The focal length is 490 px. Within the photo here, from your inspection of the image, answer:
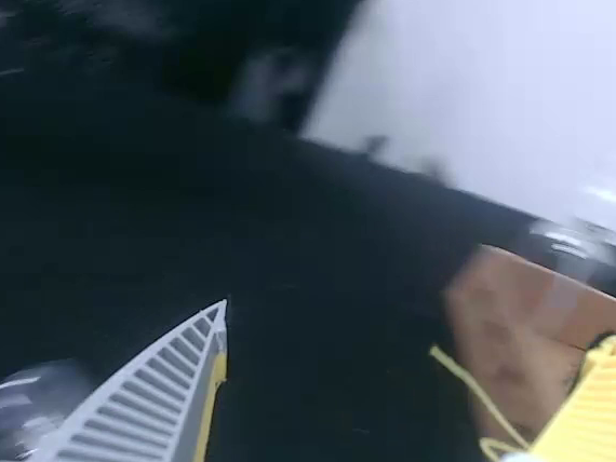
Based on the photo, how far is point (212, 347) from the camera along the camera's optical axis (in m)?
0.112

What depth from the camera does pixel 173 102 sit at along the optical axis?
449 mm

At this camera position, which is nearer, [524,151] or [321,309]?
[321,309]

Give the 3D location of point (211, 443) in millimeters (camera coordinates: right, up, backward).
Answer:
(-44, -97, -223)

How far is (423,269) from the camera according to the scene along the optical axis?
40.2 cm

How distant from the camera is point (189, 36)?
51.6 cm

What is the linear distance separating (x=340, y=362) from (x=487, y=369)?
9.5cm

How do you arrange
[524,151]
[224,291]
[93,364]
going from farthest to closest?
[524,151] → [224,291] → [93,364]

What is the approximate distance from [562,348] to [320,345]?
213 mm

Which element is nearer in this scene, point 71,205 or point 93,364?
point 93,364

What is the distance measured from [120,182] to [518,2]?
4.295ft

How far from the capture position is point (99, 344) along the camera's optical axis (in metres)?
0.237

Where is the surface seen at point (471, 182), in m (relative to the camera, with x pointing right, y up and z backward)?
(0.444, 0.131, -1.356)

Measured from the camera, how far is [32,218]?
280 millimetres

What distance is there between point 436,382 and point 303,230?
14.3 centimetres

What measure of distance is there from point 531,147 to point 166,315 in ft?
3.652

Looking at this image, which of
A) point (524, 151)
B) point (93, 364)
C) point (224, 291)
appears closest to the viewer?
point (93, 364)

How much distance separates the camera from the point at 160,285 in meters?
0.281

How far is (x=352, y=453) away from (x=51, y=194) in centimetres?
23.2

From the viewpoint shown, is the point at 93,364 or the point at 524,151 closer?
the point at 93,364

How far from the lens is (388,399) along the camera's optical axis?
11.18 inches

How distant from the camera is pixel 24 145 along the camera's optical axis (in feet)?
1.069

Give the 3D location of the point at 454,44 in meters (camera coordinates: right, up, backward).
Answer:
(0.419, 0.535, -1.436)
